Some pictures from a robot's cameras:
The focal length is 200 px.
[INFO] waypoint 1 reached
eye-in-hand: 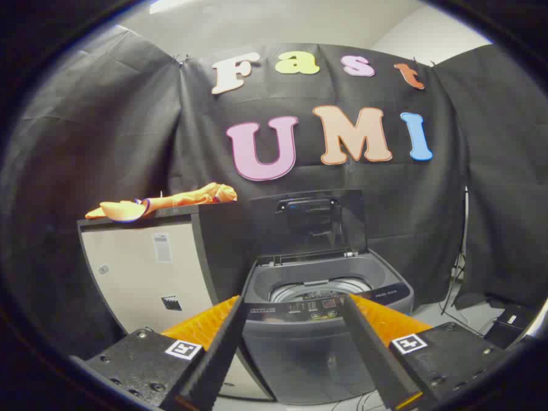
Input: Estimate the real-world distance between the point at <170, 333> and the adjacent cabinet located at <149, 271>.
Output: 36.5 centimeters.
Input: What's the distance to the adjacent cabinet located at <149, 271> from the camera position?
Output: 35.6 centimeters.
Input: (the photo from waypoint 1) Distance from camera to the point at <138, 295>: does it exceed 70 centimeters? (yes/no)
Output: No.
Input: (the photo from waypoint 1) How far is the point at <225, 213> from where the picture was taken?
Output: 46.2 centimeters.
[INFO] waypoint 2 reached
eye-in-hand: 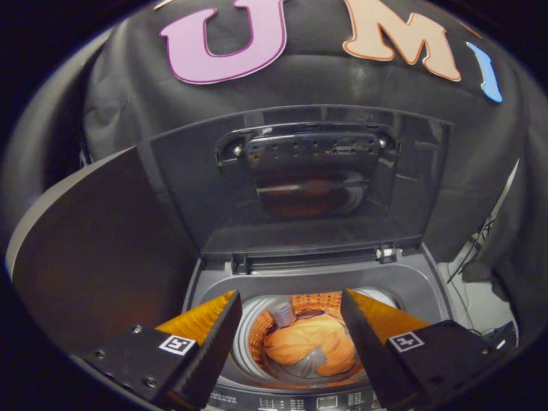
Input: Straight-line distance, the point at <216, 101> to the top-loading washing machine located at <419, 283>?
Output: 52.5 centimeters.
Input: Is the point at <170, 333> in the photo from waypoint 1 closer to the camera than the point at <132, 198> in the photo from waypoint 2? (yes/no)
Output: Yes.
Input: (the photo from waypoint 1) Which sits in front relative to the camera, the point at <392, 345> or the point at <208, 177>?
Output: The point at <392, 345>.
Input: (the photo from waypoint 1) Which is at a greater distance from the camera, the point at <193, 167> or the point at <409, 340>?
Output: The point at <193, 167>.
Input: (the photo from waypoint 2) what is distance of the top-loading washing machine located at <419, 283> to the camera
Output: 21.4 centimeters.
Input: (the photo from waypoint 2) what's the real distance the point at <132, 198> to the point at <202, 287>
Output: 18.2 centimeters.
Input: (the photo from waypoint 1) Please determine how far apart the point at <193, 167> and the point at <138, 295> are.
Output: 66.7 centimeters.
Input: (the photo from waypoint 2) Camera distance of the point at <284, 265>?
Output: 28.3 centimeters.
